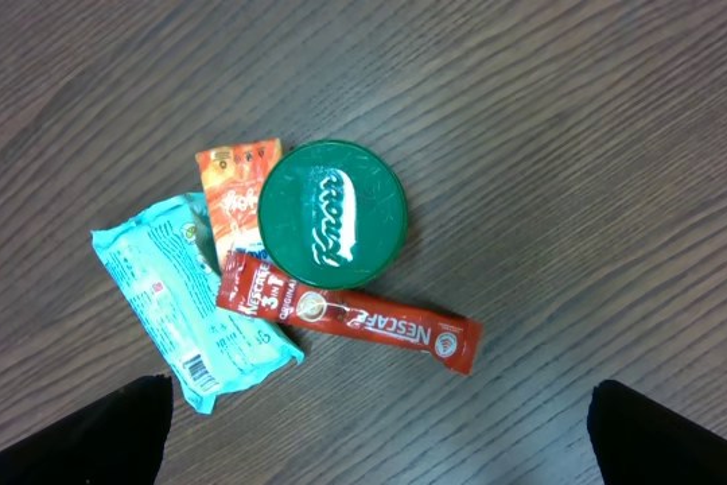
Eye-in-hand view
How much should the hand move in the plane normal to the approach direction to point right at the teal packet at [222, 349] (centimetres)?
left: 9.6; down: 9.6

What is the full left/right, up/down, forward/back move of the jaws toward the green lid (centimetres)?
left: 2.2; up: 0.7; forward: 10.8

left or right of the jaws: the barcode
left

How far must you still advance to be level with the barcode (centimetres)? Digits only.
13.5

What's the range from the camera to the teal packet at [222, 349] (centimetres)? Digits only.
26.0

